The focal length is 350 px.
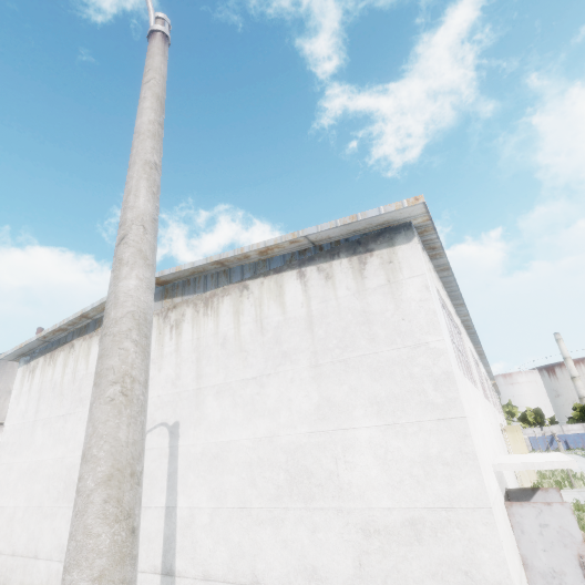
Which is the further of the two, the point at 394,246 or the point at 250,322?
the point at 250,322

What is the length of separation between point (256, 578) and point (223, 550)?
942 millimetres

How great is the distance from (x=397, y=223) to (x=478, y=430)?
4631 millimetres

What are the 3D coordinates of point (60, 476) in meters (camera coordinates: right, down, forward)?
(-7.33, 5.82, 11.05)

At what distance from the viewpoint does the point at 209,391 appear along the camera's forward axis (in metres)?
9.15

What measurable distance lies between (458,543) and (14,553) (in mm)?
13166

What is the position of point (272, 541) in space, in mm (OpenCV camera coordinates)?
(-423, 4973, 7226)

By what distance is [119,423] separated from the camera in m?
2.45

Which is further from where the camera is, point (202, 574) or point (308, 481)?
point (202, 574)

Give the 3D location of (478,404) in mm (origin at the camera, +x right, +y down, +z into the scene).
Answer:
(4920, 2987, 9742)

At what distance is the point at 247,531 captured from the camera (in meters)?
7.53

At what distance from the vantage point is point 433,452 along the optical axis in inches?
249

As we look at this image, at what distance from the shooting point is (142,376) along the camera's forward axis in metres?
2.69

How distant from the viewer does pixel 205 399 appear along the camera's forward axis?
9144mm

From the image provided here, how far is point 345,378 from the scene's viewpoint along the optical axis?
7500 mm

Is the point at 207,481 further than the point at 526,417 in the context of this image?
No

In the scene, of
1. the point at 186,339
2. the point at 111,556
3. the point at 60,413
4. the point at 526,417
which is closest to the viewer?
the point at 111,556

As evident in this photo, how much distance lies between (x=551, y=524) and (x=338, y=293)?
250 inches

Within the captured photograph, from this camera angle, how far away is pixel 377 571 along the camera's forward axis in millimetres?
6214

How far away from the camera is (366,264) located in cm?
806

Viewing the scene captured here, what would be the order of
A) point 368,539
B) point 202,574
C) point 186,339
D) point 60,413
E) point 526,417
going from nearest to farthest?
point 368,539, point 202,574, point 186,339, point 60,413, point 526,417

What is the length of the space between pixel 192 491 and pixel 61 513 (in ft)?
17.3

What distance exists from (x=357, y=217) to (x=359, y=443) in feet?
15.2
